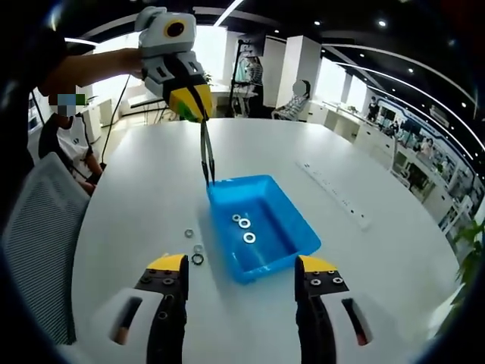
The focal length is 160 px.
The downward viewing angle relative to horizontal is 37°.
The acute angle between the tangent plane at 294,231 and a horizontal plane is 81°.
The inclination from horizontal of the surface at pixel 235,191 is 82°.
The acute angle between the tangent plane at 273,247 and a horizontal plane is 0°.
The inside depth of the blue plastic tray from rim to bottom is 0.050 m.
